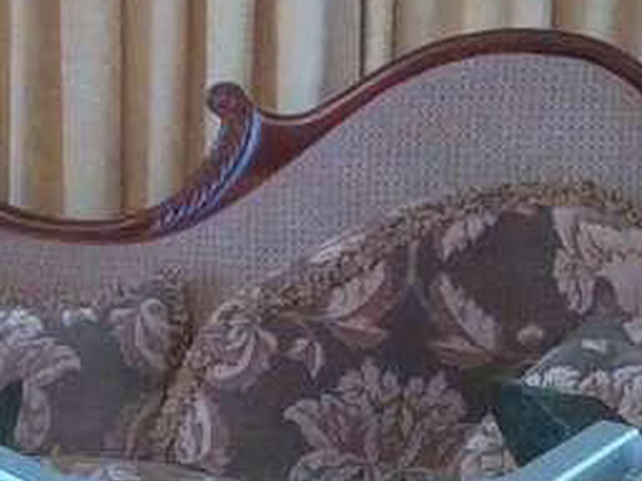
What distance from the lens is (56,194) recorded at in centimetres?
234.4

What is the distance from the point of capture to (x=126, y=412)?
5.103ft

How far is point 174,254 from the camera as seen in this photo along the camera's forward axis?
174.1 centimetres

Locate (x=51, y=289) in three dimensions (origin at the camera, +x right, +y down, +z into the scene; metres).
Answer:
(-0.479, 0.087, 1.714)

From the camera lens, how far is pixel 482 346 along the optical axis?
1474 mm

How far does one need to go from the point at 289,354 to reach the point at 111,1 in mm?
1106

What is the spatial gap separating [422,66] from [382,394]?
1.907ft

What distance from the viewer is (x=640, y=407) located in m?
1.080

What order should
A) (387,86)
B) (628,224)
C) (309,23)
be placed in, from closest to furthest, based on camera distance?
(628,224)
(387,86)
(309,23)

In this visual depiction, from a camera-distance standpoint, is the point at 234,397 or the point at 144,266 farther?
the point at 144,266

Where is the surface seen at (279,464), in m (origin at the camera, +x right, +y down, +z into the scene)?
(-0.064, 0.329, 1.473)

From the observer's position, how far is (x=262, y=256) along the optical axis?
1705 millimetres

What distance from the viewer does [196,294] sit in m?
1.695

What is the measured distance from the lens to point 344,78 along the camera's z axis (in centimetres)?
222.9

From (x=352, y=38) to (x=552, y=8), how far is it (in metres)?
0.445

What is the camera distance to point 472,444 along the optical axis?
4.001ft

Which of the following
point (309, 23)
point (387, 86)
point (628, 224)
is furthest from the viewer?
point (309, 23)

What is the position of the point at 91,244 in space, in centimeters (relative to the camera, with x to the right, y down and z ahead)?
(-42.2, 0.6, 177.6)

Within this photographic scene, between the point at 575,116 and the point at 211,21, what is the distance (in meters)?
0.906

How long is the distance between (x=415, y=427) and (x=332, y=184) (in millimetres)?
458

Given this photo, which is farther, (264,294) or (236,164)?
(236,164)

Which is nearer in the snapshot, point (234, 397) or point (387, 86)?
point (234, 397)

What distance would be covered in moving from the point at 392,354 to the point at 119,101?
109.5cm
